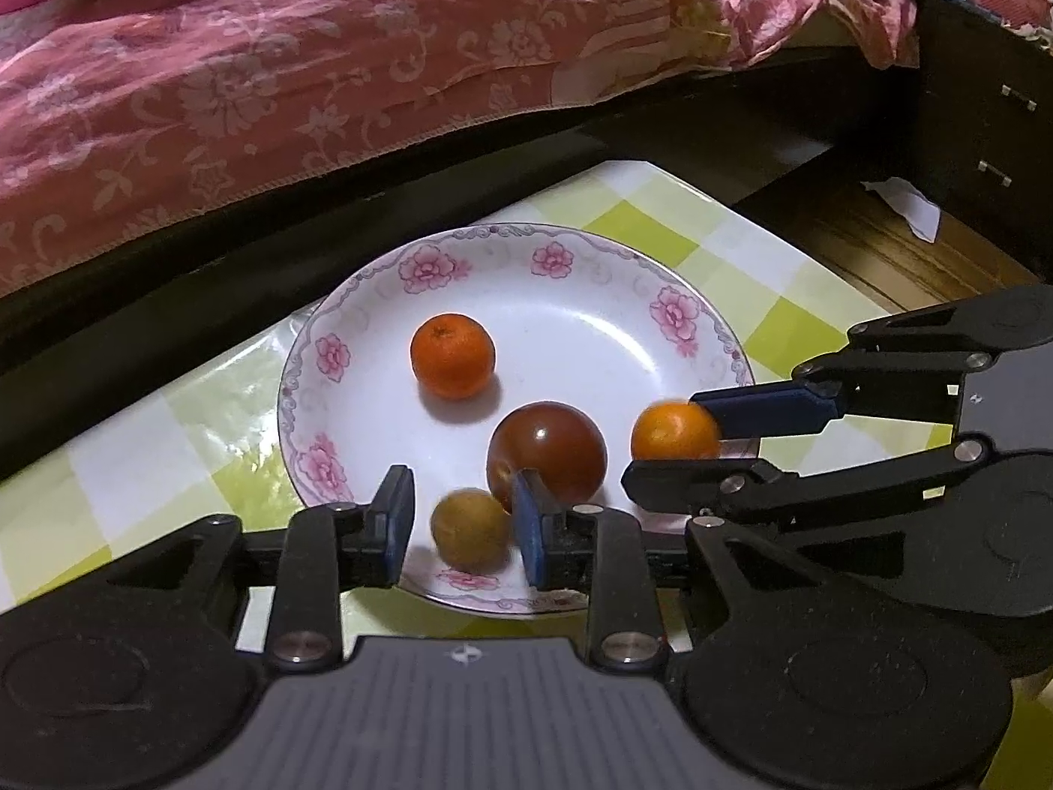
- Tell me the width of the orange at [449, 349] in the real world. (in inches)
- Roughly 1.3 in
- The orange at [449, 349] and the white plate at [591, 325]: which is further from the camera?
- The white plate
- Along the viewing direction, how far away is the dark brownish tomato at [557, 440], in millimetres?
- Roughly 173 mm
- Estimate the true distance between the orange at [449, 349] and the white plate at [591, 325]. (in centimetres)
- Roughly 7.5 cm
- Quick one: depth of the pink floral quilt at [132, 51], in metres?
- Roughly 0.180 m
